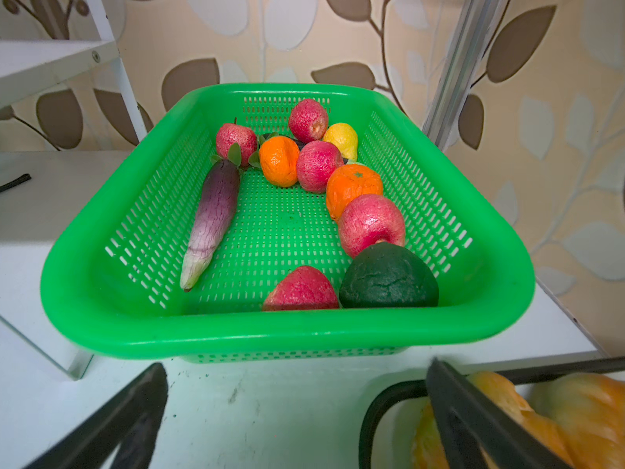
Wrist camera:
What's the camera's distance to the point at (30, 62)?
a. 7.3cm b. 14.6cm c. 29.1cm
b.
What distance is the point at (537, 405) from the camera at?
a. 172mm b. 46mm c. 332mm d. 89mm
a.
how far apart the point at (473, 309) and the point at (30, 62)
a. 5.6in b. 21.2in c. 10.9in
c.
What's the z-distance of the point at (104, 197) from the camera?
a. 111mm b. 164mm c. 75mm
b.
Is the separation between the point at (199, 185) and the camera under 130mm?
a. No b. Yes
a.
